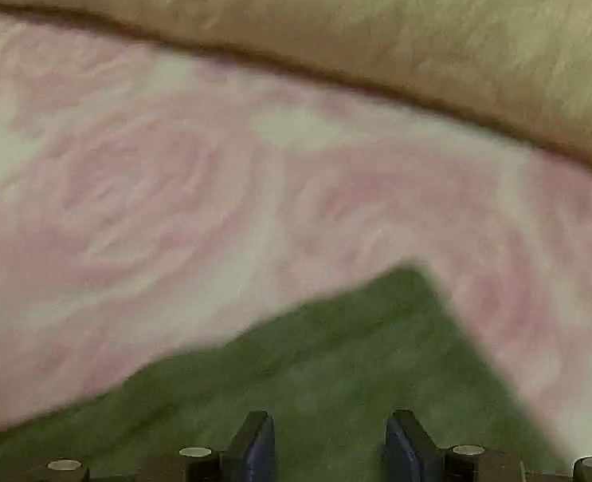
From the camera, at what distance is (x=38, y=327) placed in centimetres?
18.8

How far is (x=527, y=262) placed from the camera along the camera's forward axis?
20.1 centimetres

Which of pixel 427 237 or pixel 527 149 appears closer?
pixel 427 237

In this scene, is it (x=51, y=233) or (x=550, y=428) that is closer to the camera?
(x=550, y=428)

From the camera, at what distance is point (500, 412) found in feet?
0.539

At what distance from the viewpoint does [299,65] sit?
0.910 ft

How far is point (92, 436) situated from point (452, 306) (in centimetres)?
12.1

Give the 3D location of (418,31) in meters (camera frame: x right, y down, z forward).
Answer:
(0.055, -0.097, 0.258)

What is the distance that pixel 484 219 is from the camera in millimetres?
214

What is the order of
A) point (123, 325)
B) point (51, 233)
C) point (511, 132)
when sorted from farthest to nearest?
point (511, 132) → point (51, 233) → point (123, 325)

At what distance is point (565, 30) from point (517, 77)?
3.2cm

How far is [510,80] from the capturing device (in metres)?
0.249

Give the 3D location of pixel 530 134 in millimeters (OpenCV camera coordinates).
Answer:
(103, -49, 248)

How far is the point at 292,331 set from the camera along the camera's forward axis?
0.605ft

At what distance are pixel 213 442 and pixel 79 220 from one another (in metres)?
0.105

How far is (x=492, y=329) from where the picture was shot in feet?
0.604

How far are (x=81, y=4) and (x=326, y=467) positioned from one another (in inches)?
11.54

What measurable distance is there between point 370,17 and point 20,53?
0.192m

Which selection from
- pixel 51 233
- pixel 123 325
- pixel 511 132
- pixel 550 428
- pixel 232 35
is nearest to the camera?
pixel 550 428

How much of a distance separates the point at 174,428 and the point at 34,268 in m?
0.085

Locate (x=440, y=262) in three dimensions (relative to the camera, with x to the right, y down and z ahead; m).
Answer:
(0.050, 0.007, 0.202)

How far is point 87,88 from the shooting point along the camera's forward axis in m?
0.271

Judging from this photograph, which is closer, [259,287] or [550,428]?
[550,428]
